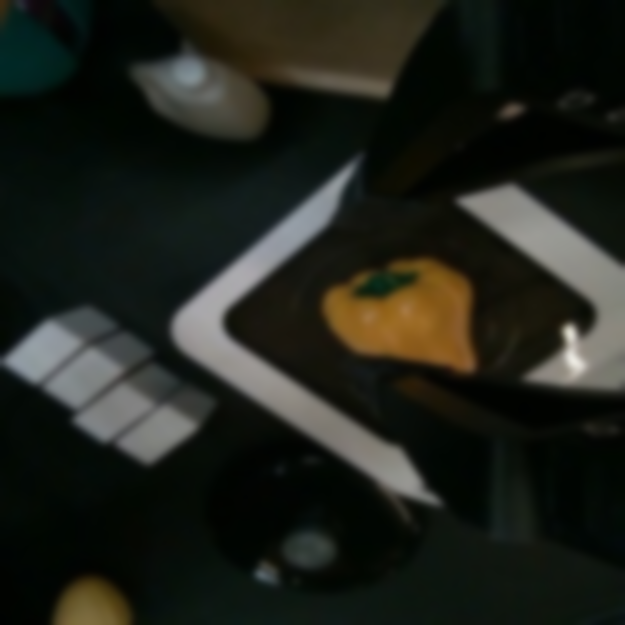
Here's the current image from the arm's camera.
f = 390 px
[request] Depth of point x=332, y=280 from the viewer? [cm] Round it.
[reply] 22cm
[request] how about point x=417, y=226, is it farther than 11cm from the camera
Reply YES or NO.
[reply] YES
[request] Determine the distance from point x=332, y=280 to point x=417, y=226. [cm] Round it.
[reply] 5cm
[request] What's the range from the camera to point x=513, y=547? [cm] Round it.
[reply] 24cm
